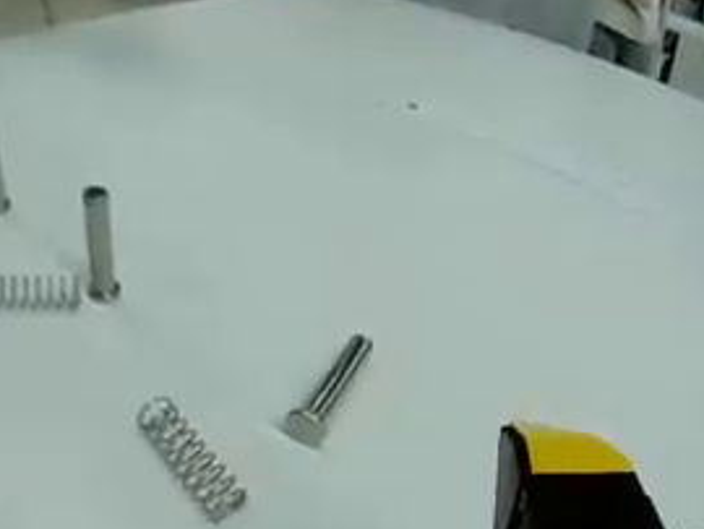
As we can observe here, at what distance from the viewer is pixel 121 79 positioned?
1.610ft

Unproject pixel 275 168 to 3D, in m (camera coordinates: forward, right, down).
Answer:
(0.385, -0.054, -0.068)

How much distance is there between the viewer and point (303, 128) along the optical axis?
449mm

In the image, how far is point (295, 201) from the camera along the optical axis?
0.350 m

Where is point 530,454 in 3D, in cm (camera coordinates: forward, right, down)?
(8.3, 3.0, 3.0)

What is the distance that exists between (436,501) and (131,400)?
12.6 centimetres

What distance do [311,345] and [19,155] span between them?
265 mm

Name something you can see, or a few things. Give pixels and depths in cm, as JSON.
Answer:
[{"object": "fallen pin", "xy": [327, 389], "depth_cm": 22.3}]

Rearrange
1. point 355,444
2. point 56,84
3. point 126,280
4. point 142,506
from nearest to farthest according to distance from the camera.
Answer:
point 142,506, point 355,444, point 126,280, point 56,84

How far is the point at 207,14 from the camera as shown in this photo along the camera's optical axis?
0.774 metres

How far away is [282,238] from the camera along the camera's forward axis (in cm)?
31.7

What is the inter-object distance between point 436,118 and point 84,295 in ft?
1.236

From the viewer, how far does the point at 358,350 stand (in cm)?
24.3

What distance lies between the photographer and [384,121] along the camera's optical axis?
49.0 cm

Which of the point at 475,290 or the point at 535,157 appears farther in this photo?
the point at 535,157

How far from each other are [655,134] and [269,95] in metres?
0.500

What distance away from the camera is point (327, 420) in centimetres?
21.6

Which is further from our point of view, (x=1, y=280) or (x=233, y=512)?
(x=1, y=280)
